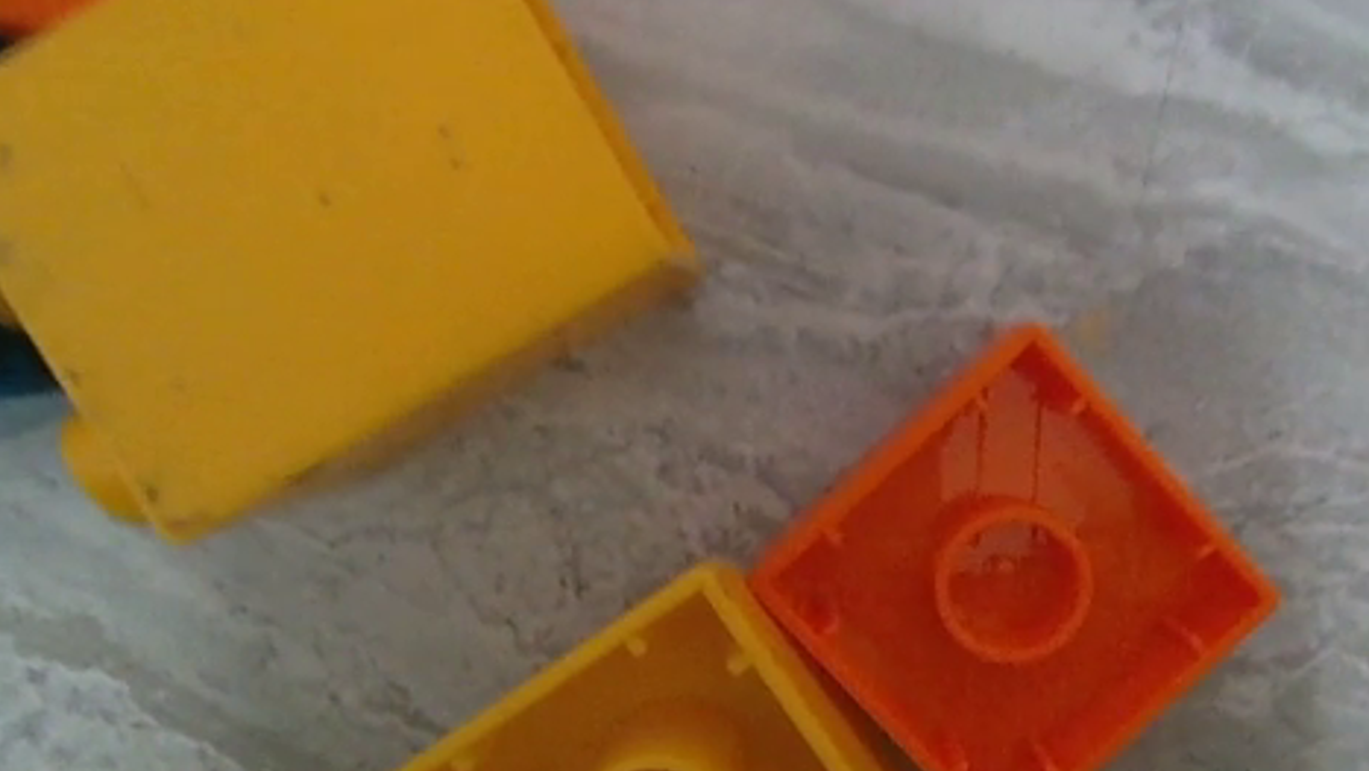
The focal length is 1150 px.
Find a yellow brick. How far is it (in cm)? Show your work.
Pixel: (315, 180)
Edges: (42, 347), (562, 39)
Apparent size = √((562 - 42)² + (347 - 39)²) = 604 px
Physical size ≈ 3.9 cm
Depth = focal length · physical size / apparent size = 1150 · 3.9 / 604 = 7.4 cm
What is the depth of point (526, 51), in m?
0.072
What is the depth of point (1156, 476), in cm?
9.5
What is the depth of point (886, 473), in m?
0.095
